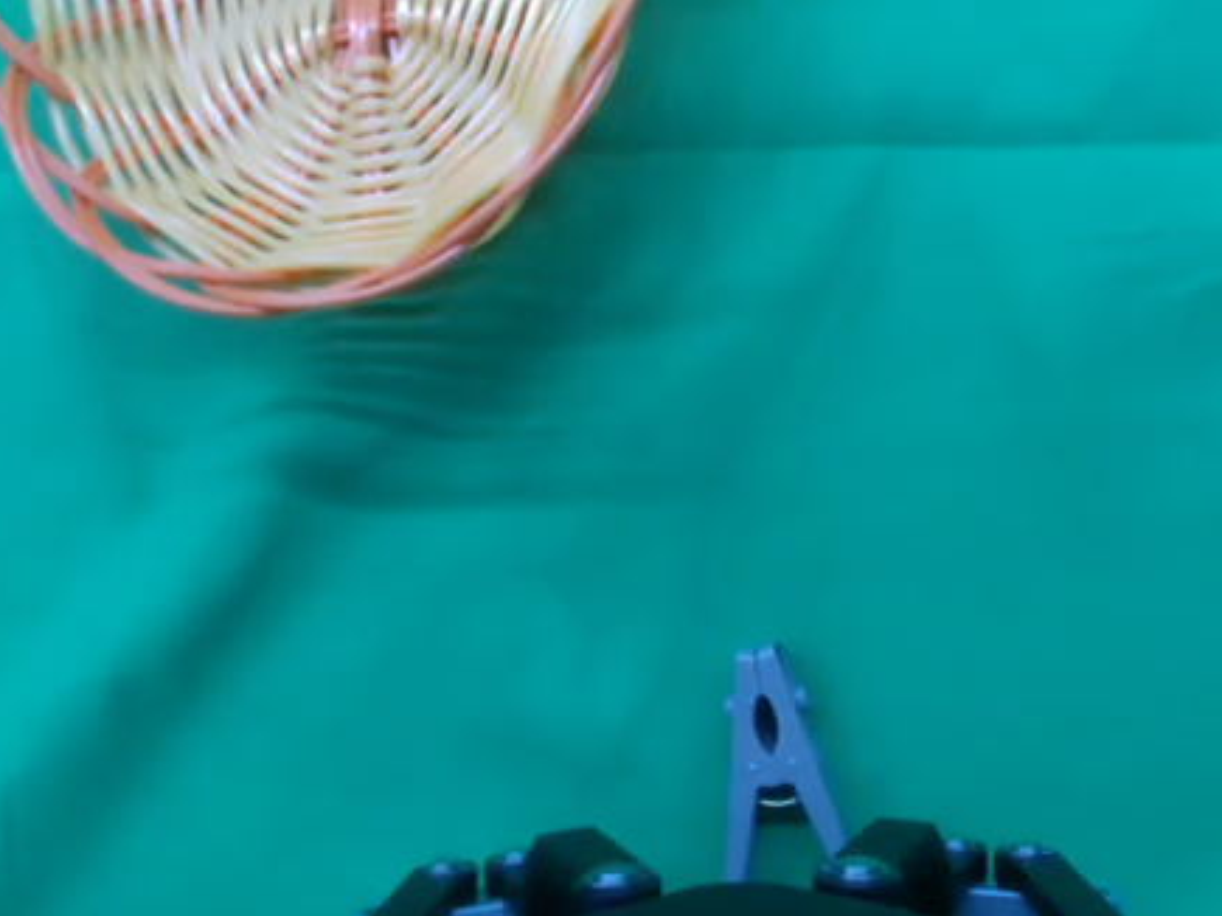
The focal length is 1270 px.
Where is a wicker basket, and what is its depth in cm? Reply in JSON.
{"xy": [296, 141], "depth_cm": 26.3}
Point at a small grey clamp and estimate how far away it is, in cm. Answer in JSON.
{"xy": [779, 782], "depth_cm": 25.5}
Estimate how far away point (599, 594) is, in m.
0.267
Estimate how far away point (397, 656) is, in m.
0.273
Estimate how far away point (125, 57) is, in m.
0.262
